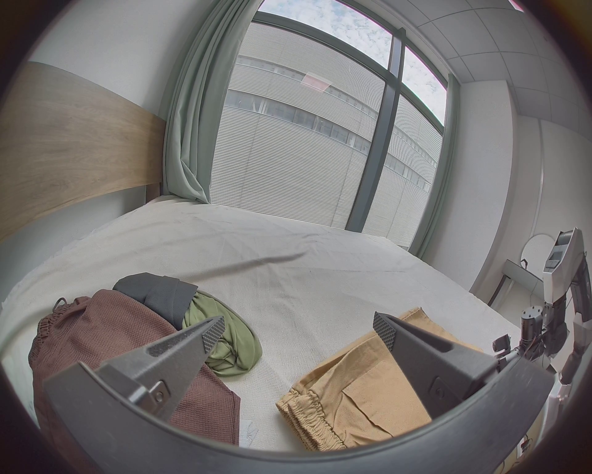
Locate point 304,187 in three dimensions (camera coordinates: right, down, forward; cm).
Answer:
(6.3, -38.8, 119.7)

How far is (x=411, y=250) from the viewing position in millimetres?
1678

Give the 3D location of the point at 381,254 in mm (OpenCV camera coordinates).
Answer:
(527, 105, 906)

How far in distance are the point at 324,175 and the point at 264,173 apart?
477 mm

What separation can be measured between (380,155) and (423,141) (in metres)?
0.80

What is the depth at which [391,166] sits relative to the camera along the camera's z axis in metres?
1.32

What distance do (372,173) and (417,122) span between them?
0.95 m

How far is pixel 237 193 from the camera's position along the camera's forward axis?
1.04 meters

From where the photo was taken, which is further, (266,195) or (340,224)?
(340,224)

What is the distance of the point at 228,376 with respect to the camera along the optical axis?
6.48 inches

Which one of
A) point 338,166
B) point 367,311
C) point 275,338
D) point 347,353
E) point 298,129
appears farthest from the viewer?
point 338,166

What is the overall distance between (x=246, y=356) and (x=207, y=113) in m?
1.13

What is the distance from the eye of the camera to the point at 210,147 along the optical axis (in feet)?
2.69

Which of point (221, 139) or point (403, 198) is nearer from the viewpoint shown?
point (221, 139)

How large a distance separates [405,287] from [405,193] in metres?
1.36

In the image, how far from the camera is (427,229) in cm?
155.4

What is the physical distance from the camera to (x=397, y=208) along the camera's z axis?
1511 mm

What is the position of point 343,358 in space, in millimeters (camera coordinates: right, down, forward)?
(70, 175, 192)

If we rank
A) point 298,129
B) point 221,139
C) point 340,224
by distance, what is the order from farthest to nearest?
point 340,224, point 298,129, point 221,139

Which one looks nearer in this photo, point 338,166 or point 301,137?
point 301,137

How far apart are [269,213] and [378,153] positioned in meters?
1.09

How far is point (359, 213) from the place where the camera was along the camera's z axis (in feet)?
4.57

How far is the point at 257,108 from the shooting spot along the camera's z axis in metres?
0.89
